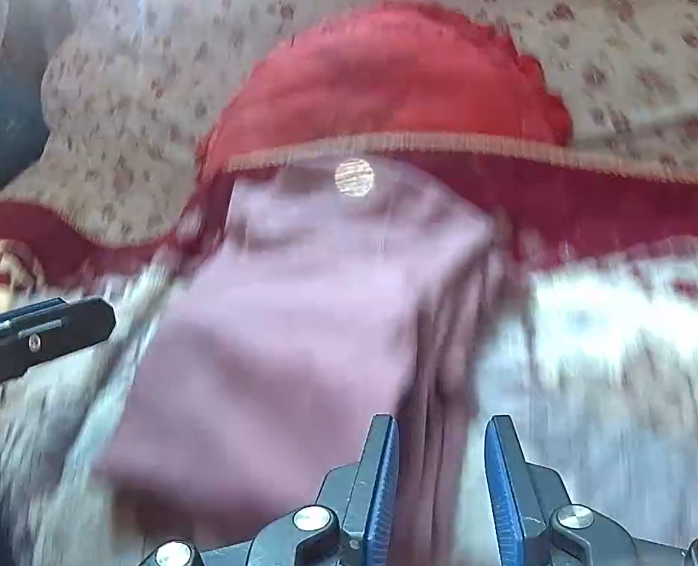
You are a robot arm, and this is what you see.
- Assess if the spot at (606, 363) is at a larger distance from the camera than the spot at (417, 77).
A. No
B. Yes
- A
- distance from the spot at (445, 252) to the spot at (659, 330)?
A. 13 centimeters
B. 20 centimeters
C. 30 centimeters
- A
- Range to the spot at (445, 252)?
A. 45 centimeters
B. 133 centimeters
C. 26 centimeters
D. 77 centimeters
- C
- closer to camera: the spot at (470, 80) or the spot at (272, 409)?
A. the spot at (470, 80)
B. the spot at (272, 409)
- B
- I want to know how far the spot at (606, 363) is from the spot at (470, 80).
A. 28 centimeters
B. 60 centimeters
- A
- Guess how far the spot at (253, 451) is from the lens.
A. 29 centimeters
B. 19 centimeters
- B
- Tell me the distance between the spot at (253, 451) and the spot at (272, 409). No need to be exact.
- 2 centimeters
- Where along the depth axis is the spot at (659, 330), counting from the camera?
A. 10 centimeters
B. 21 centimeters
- B
